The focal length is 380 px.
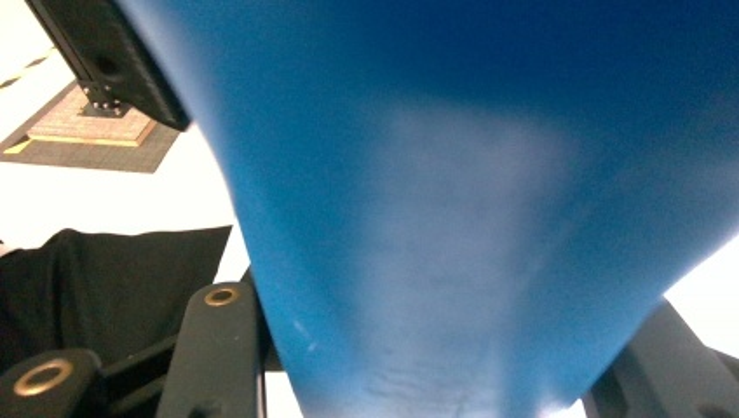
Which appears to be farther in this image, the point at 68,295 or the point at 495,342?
the point at 68,295

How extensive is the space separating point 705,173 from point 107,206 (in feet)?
4.369

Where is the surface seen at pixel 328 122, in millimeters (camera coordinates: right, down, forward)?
(-4, -9, 40)

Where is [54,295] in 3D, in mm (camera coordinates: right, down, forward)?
(-250, 69, 299)

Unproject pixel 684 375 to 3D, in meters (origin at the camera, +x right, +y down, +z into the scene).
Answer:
(0.050, 0.027, 0.060)

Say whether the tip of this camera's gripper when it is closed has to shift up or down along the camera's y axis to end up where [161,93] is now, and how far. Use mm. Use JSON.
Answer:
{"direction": "up", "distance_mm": 23}

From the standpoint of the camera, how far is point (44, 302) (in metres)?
0.295

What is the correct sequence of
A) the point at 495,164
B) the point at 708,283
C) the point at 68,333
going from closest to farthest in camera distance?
the point at 495,164, the point at 708,283, the point at 68,333

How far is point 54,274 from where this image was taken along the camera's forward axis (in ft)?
1.016

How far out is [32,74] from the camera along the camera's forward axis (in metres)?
1.559

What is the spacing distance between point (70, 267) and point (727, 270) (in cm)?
47.2

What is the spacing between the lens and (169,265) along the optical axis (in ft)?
1.087

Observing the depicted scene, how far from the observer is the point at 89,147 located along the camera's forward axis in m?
1.270

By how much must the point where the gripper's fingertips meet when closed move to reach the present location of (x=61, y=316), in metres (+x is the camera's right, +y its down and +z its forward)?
(-0.249, 0.078, 0.181)

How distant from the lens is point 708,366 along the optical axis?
0.062 m

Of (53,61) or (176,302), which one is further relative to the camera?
(53,61)

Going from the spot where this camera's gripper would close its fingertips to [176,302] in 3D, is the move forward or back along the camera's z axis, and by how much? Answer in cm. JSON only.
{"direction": "forward", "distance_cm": 19.8}

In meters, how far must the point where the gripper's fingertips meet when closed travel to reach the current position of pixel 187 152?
1.306

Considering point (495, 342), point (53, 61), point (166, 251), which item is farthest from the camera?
point (53, 61)

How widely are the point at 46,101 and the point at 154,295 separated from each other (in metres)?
1.598

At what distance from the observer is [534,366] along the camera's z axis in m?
0.067

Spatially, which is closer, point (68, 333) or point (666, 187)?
point (666, 187)

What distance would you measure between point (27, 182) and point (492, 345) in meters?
1.558

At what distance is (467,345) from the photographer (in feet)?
0.205

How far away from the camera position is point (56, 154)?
1.251 m

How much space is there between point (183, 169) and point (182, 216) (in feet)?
0.666
